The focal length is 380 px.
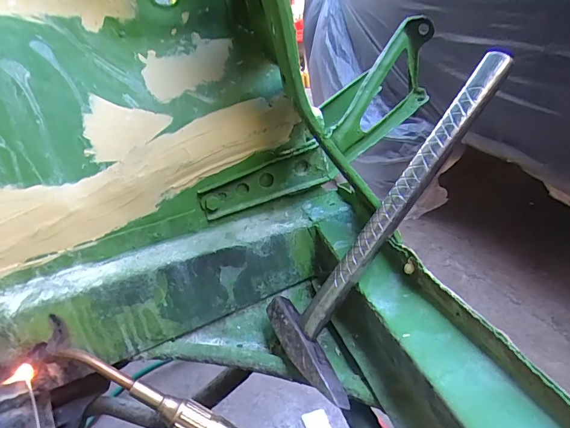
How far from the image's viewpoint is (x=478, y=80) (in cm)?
28.1

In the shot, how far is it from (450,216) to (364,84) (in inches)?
49.02

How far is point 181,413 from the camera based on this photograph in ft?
0.980

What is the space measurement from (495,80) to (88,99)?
0.346 m

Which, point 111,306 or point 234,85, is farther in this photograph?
point 234,85

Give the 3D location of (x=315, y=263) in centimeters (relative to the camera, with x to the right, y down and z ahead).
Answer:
(3.1, 5.0, 38.8)

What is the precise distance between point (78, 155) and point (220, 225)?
5.51 inches

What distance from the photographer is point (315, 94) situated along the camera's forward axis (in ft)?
6.040

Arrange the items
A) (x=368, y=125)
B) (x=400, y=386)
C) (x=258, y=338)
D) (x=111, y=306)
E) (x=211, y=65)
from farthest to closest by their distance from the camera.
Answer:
(x=368, y=125) > (x=211, y=65) > (x=258, y=338) > (x=111, y=306) > (x=400, y=386)

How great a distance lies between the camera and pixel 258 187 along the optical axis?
375 millimetres

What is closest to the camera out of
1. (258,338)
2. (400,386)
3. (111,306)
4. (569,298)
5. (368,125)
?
(400,386)

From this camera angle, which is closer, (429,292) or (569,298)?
(429,292)

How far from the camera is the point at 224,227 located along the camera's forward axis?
37.3 centimetres

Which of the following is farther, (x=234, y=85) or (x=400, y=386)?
(x=234, y=85)

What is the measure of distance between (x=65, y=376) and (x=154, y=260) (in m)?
0.129

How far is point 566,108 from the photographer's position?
101.5cm

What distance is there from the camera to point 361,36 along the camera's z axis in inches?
60.84

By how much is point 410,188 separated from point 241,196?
162 mm

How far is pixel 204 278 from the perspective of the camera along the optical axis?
0.349 metres

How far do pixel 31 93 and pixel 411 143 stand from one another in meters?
1.534

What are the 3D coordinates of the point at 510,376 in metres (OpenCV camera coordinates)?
(0.124, 0.089, 0.211)

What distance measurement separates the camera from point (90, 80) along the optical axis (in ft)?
1.217

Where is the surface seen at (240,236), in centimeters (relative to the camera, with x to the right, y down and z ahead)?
(-4.1, 2.1, 35.8)
